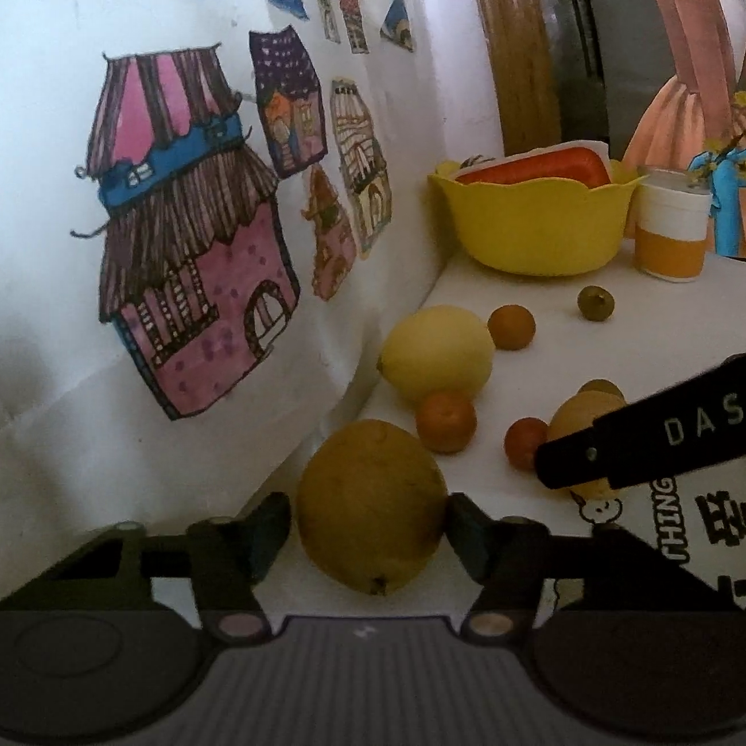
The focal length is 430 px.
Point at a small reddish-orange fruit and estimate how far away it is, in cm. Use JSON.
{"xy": [446, 415], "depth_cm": 20.0}
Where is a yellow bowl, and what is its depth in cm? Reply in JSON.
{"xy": [539, 226], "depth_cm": 30.5}
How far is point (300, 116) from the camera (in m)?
0.146
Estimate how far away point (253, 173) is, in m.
0.128
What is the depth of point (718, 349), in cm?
23.3
